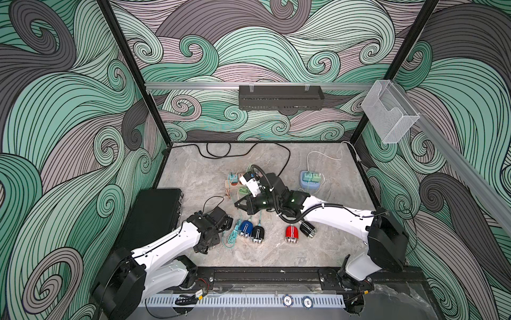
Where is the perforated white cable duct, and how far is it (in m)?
(271, 300), 0.713 m
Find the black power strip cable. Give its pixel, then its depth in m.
(219, 150), 1.203 m
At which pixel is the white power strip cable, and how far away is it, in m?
(359, 159), 1.189 m
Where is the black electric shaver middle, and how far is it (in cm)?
(258, 234), 83.5 cm
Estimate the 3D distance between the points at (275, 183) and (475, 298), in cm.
70.5
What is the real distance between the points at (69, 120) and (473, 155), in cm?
125.1
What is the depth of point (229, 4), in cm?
73.4
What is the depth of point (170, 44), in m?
0.836
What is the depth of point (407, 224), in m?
0.848
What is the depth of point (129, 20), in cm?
77.1
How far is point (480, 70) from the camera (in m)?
0.578
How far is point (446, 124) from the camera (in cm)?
67.6
